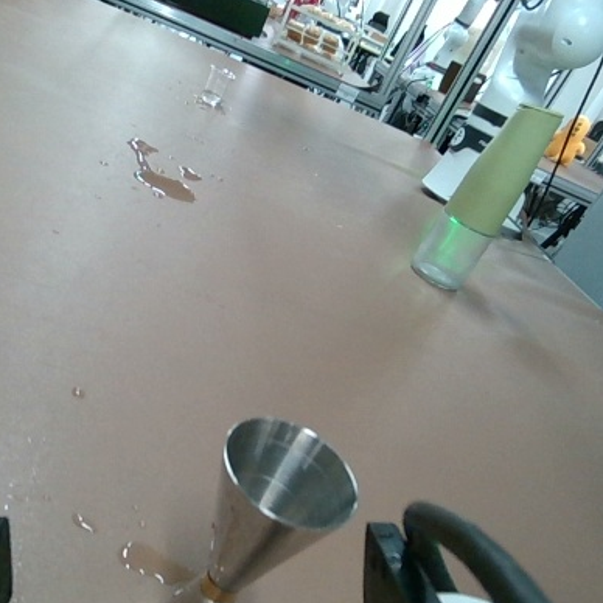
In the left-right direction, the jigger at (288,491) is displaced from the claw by 32 millimetres to the right.
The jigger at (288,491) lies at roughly 213 millimetres from the camera.
